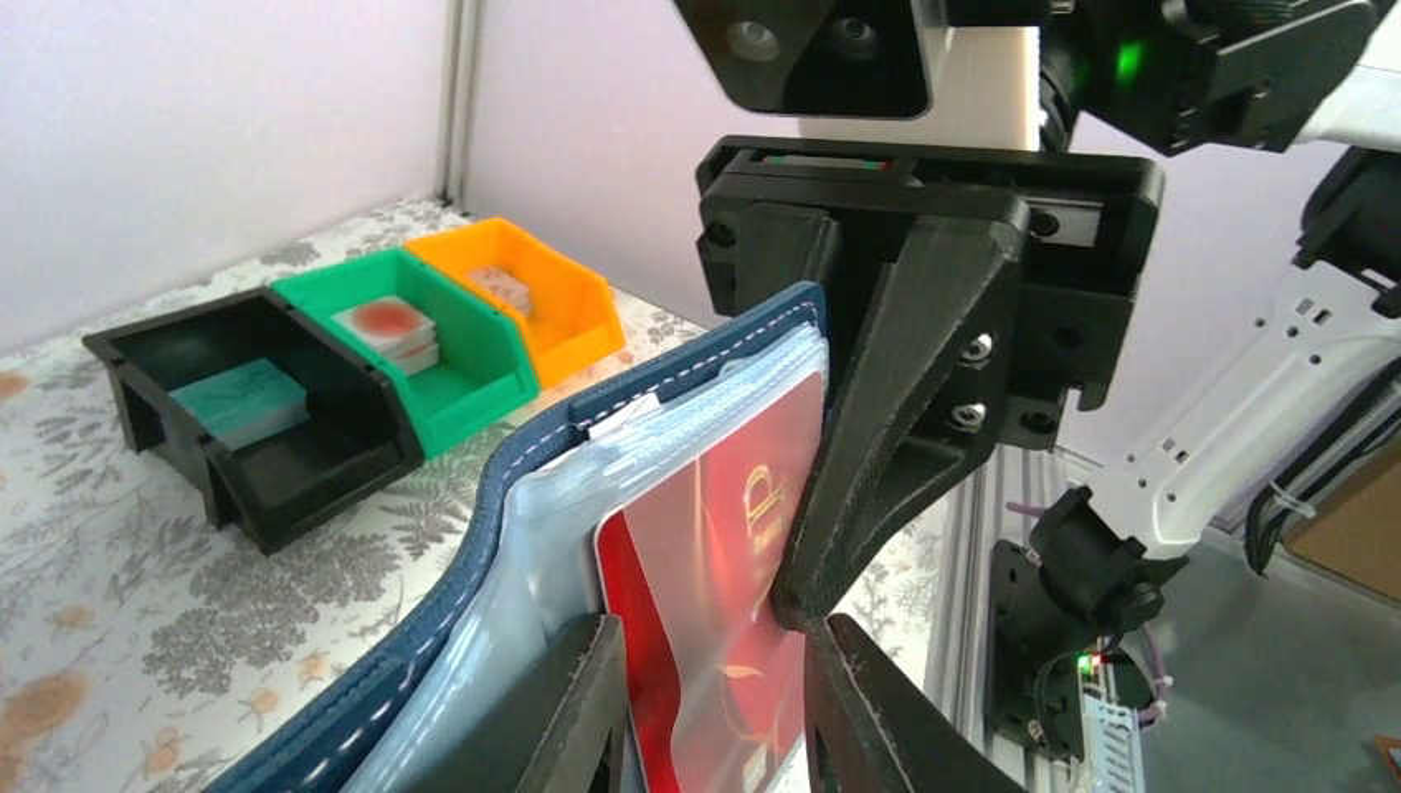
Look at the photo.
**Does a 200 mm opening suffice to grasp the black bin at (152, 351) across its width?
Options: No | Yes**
Yes

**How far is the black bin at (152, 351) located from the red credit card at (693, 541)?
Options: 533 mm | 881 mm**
533 mm

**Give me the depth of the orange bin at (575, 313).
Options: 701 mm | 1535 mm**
701 mm

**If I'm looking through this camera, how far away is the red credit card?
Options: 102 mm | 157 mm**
102 mm

